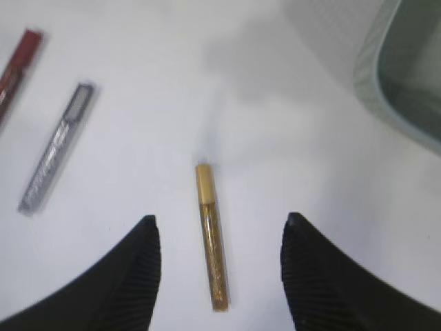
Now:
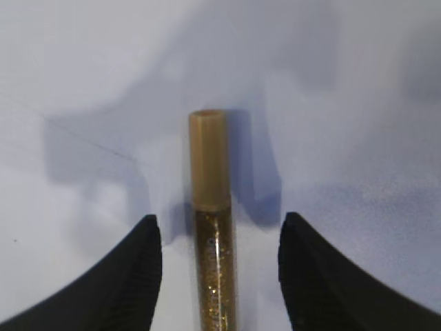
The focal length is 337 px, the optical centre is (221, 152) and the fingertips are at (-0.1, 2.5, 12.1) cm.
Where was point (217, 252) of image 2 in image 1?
[208, 223]
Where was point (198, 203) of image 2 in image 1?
[201, 200]
